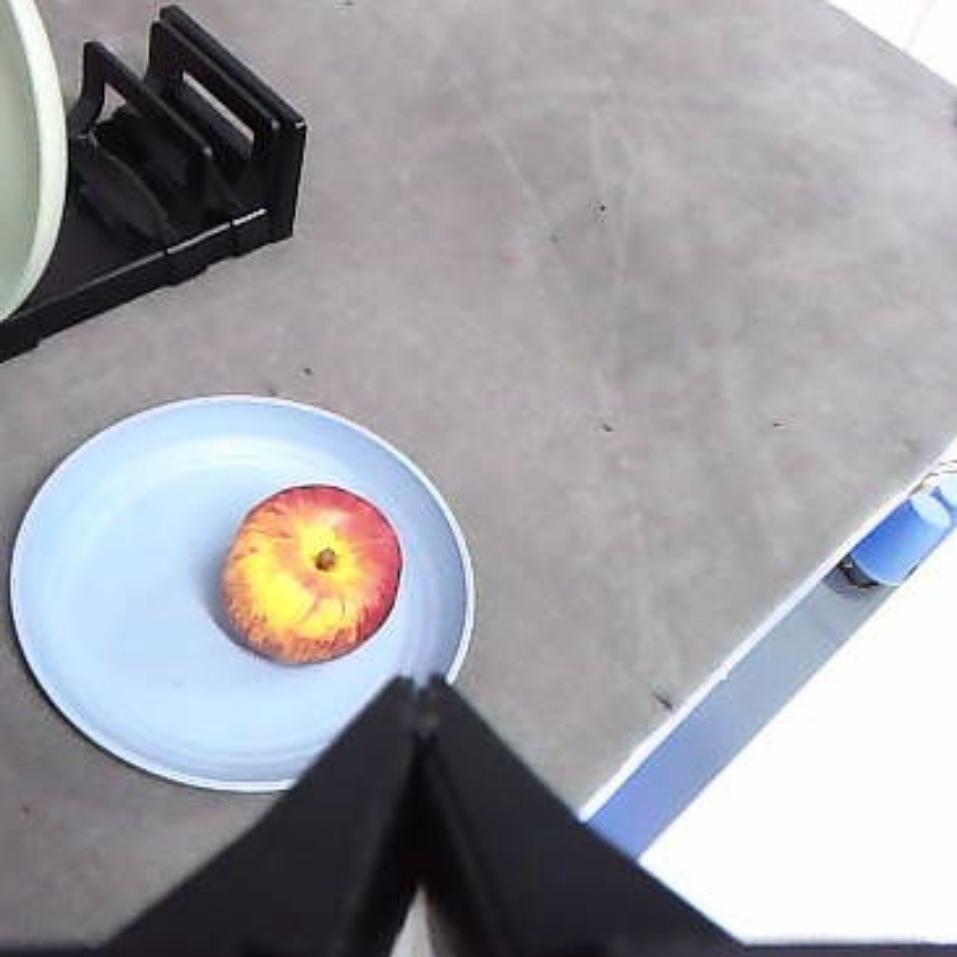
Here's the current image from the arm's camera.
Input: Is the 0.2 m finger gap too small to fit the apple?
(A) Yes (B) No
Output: B
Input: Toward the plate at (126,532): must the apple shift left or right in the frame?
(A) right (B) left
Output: B
